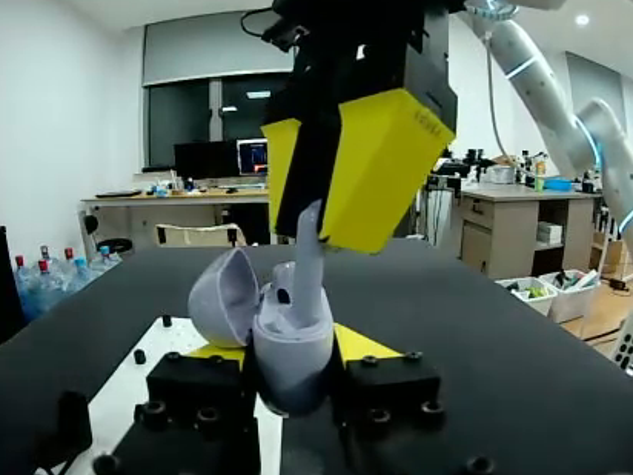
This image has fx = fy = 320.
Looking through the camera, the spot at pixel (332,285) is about 0.50 metres away.
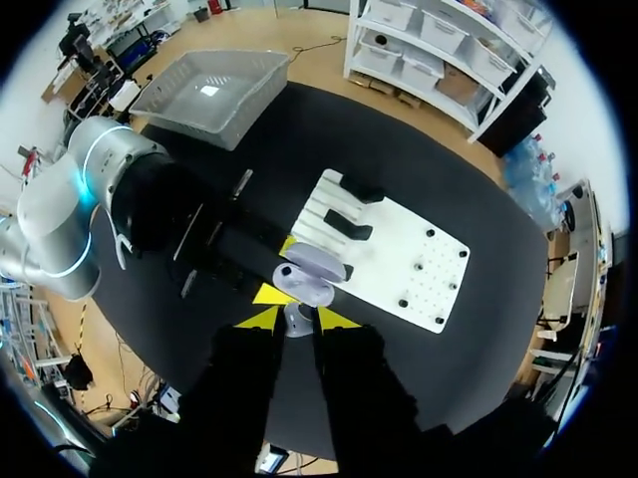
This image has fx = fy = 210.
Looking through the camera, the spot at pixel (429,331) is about 0.27 metres away.
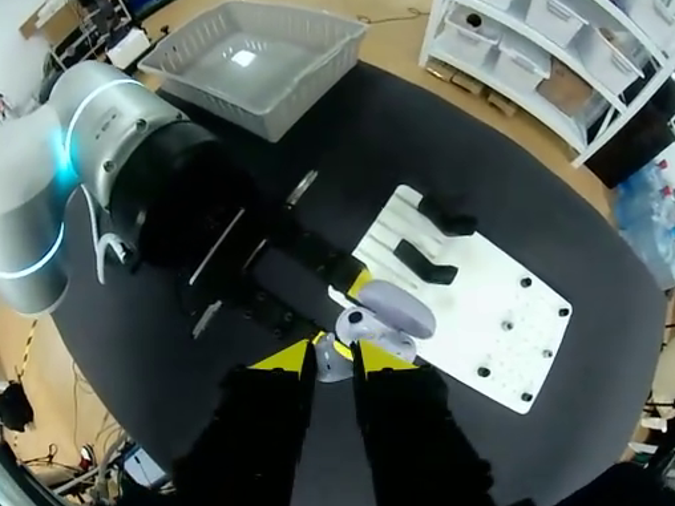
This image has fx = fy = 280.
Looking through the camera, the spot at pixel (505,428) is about 0.25 metres away.
